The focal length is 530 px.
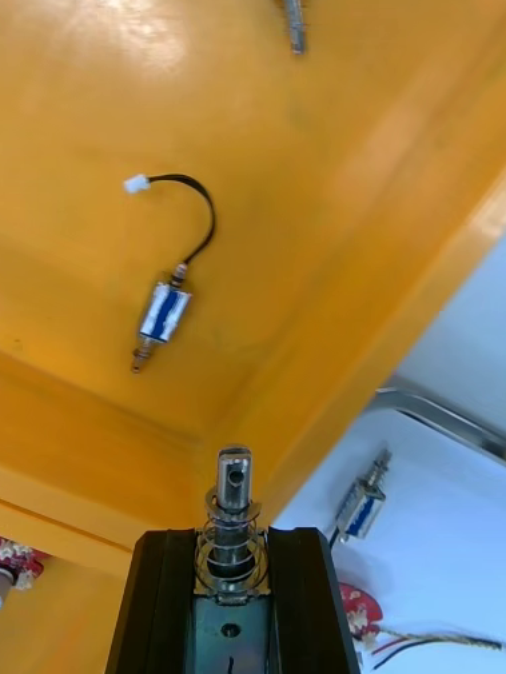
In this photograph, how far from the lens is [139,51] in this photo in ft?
0.663

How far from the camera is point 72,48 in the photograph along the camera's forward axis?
19.8cm

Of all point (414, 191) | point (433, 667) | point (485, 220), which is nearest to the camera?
point (485, 220)

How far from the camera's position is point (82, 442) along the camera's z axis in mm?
241

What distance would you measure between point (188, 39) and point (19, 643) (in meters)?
0.366

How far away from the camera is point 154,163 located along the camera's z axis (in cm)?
22.2

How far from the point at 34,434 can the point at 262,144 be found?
6.33 inches

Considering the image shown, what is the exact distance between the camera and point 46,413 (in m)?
0.243

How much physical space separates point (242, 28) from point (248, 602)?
204 mm

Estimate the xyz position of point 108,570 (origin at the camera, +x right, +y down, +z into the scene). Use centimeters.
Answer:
(-6.3, 10.2, 23.3)

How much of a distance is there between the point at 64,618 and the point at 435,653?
0.857ft

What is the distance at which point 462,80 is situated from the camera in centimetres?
22.1

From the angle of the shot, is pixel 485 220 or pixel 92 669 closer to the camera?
pixel 485 220

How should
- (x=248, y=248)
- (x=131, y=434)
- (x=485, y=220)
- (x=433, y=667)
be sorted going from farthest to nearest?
(x=433, y=667), (x=131, y=434), (x=248, y=248), (x=485, y=220)

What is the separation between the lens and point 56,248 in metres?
0.233

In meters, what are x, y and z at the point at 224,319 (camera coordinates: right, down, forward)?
(-0.014, -0.009, 0.259)

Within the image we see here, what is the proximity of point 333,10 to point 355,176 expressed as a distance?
69mm

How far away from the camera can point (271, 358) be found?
26.6 centimetres

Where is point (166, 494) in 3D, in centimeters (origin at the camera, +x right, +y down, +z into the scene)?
(-4.0, 7.3, 24.7)

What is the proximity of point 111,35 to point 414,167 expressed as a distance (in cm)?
13.9

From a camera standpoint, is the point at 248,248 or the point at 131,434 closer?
the point at 248,248

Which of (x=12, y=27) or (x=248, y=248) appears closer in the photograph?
(x=12, y=27)

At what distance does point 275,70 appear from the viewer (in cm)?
21.2
